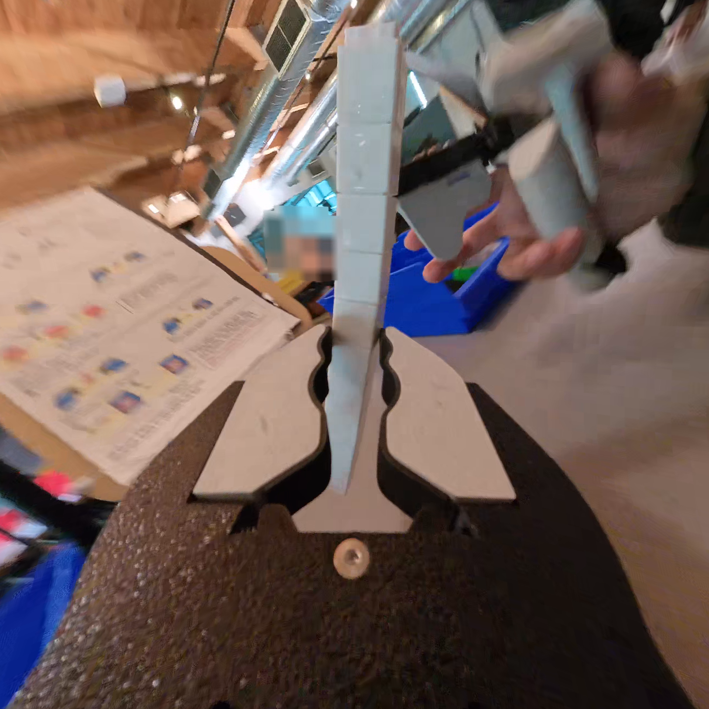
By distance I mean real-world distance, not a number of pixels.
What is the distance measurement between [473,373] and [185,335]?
14.03 inches

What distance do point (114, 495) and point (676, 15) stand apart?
2066 mm

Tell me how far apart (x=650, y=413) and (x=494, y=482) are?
161 millimetres

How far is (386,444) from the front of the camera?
0.240 ft

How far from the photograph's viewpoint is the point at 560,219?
0.162 meters

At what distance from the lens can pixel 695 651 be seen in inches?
3.81

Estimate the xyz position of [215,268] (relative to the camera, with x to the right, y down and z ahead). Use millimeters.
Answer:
(-218, -135, 466)

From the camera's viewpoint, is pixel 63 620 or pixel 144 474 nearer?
pixel 63 620

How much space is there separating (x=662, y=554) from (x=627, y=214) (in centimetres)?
17.3

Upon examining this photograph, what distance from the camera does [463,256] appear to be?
0.215 meters

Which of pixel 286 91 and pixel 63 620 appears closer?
pixel 63 620

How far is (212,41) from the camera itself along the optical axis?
11.033 ft

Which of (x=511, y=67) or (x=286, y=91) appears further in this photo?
(x=286, y=91)

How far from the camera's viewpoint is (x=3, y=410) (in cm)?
29.7

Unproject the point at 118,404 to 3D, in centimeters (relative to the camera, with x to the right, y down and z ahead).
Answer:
(-26.0, 5.5, 32.8)

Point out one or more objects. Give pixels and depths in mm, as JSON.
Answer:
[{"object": "grey table", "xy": [594, 383], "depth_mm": 194}, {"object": "blue bin", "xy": [422, 303], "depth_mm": 345}, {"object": "printed sheet", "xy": [115, 326], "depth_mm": 373}, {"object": "long grey segmented strip", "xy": [364, 161], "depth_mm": 102}]

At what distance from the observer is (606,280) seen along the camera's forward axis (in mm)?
181

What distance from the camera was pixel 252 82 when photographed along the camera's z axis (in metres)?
4.372
